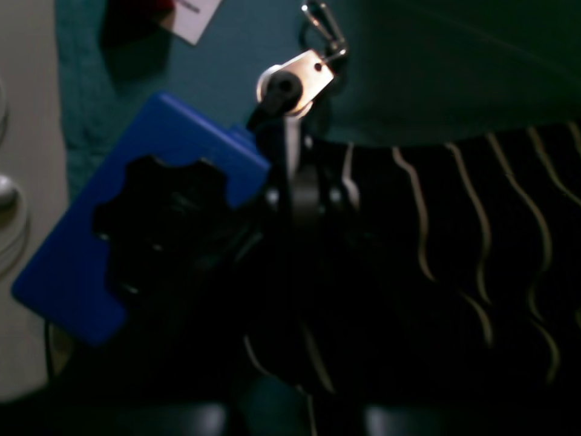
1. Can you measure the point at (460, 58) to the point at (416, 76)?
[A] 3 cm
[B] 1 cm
A
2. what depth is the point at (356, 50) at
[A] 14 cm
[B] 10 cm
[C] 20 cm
C
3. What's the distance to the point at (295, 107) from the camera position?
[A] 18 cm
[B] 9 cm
A
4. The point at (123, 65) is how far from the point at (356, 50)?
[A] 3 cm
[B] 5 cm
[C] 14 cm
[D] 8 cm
C
